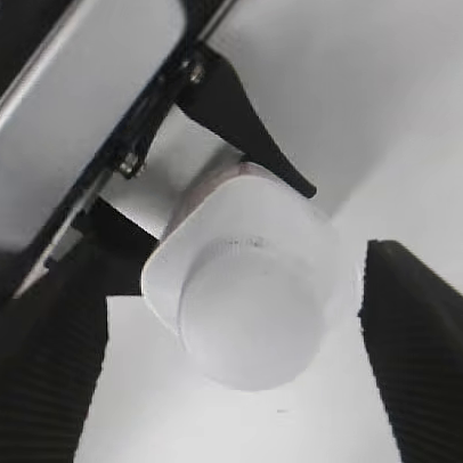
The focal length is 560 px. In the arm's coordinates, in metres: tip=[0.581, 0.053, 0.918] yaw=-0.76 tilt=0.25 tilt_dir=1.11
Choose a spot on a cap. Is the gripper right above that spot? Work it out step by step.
Cap: pixel (246, 321)
Spot straight below the gripper: (241, 257)
Offset right in the picture ≈ 0.001 m
Offset up in the picture ≈ -0.016 m
Picture right, in the arm's axes = (cos(yaw), sin(yaw)) = (cos(-0.76), sin(-0.76)) = (0.725, -0.689)
Picture up, in the arm's axes = (-sin(yaw), cos(yaw)) = (0.689, 0.725)
Move = offset right * picture right + offset up * picture up = 0.001 * (0.725, -0.689) + (-0.016) * (0.689, 0.725) = (-0.010, -0.012) m
Goal = tip + move = (0.581, 0.053) + (-0.010, -0.012) = (0.571, 0.041) m
Length of the move = sqrt((-0.010)^2 + (-0.012)^2) = 0.016 m
Lined up (within 0.02 m)? 0.016 < 0.02, so yes
